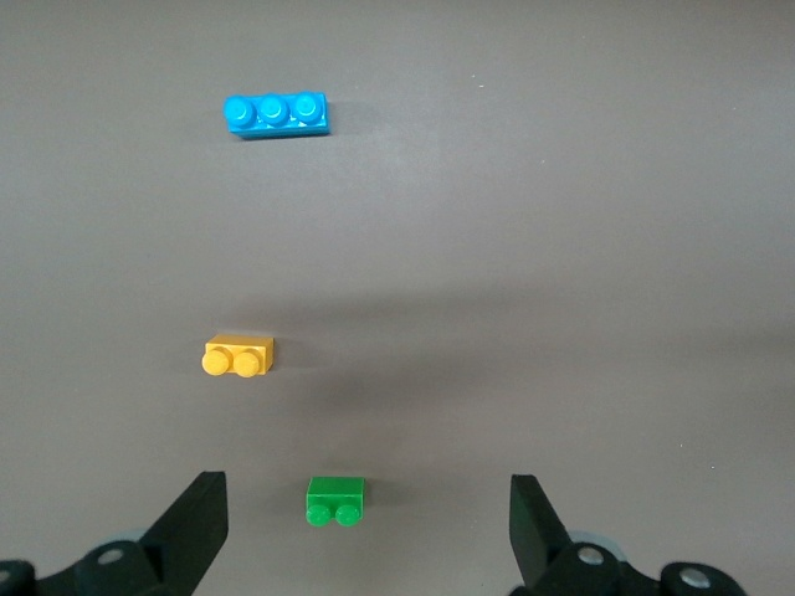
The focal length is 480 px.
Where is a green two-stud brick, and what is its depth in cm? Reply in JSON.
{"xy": [332, 497], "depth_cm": 53.6}
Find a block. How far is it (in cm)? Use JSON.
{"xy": [299, 114], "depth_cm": 45.0}
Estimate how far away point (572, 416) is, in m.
0.569
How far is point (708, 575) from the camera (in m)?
0.092
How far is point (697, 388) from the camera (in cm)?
56.9
